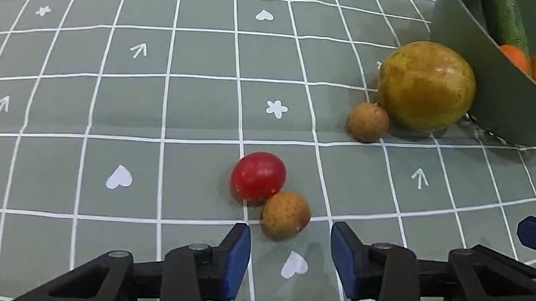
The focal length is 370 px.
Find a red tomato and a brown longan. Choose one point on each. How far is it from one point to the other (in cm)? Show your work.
Red tomato: at (258, 177), depth ≈ 19.3 cm
Brown longan: at (368, 121), depth ≈ 23.3 cm
Offset across the image ≈ 7.4 cm
Depth offset = 23.3 - 19.3 = 4.0 cm
Straight-line distance = √(offset across the image² + depth offset²) = √(7.4² + 4.0²) = 8.4 cm
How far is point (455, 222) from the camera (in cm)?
23.2
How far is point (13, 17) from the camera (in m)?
0.233
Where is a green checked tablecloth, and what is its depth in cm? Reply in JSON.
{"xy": [92, 110], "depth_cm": 21.0}
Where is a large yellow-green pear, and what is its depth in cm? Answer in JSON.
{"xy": [425, 86], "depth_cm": 21.9}
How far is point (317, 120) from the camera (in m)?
0.246
